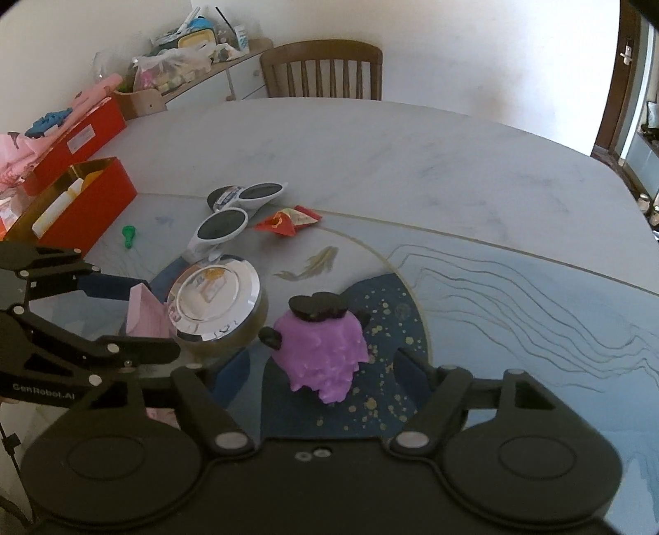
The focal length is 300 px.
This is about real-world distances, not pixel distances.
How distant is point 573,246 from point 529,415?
0.855 ft

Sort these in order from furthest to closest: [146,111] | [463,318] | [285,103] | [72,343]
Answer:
1. [146,111]
2. [285,103]
3. [463,318]
4. [72,343]

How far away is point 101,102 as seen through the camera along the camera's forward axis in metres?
0.448

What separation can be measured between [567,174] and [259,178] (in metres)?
0.395

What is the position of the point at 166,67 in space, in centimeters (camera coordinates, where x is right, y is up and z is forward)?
(-42.8, 58.2, 60.4)

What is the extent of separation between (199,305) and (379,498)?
0.600ft

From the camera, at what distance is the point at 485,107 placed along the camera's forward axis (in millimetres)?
852

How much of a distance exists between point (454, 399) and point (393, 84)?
115.5 centimetres

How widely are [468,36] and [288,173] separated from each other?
3.021 ft

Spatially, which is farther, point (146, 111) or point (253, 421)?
point (146, 111)

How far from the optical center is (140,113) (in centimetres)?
62.1

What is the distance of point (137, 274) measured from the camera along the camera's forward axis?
25.9cm

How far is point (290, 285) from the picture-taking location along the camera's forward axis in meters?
0.230

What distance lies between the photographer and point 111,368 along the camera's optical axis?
12.5cm

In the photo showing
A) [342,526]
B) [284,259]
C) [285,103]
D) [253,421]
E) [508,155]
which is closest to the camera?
[342,526]

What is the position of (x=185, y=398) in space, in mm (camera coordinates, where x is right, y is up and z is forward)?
(-36, -31, 71)

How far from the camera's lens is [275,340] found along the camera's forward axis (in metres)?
0.133

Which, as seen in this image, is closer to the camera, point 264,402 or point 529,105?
point 264,402

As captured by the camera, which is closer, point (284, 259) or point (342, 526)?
point (342, 526)

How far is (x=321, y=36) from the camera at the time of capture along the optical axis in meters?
0.850

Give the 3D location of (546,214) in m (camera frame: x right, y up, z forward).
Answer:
(0.230, 0.069, 0.249)

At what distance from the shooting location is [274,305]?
221 mm

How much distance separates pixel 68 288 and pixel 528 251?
1.188 feet
